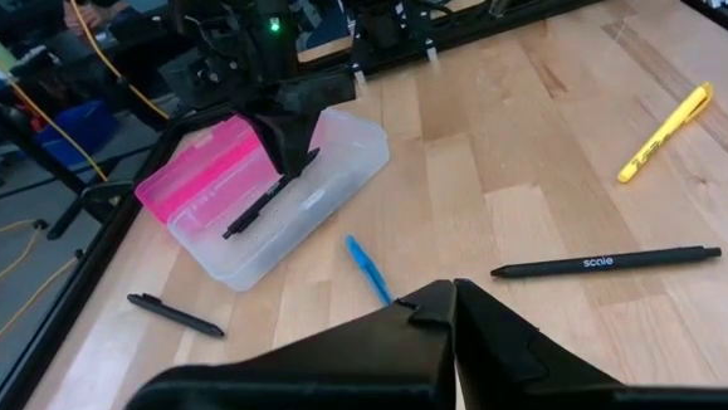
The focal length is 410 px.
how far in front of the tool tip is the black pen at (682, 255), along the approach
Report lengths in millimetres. 146 mm
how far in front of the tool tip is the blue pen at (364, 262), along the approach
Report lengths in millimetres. 216 mm
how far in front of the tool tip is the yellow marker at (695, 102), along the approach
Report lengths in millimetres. 267 mm
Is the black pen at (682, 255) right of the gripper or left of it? right
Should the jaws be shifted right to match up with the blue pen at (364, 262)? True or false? false
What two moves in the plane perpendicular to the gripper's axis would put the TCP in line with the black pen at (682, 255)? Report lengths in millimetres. 172 mm to the right, then 50 mm down
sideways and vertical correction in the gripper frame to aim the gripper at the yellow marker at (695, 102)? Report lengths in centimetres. 24.0 cm to the right, then 4.0 cm up
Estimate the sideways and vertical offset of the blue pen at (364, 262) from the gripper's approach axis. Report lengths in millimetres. 43 mm to the left, then 86 mm down
